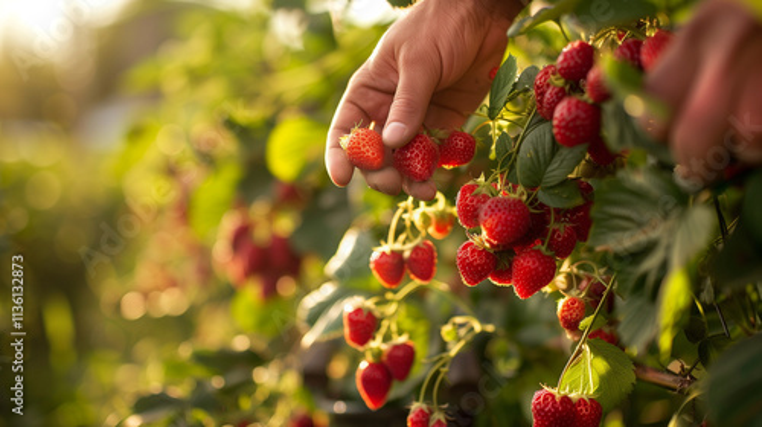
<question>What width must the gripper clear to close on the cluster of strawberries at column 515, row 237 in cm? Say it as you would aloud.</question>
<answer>Seven centimetres.</answer>
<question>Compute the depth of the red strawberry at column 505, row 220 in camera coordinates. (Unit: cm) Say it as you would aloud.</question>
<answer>Fifty-two centimetres.</answer>
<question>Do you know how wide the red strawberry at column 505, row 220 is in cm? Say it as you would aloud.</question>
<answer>Three centimetres.</answer>
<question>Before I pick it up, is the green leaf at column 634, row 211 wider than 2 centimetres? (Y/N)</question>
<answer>Y.</answer>
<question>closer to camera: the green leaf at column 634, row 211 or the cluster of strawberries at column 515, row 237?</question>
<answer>The green leaf.</answer>
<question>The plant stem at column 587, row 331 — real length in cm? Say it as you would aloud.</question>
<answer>Seven centimetres.</answer>
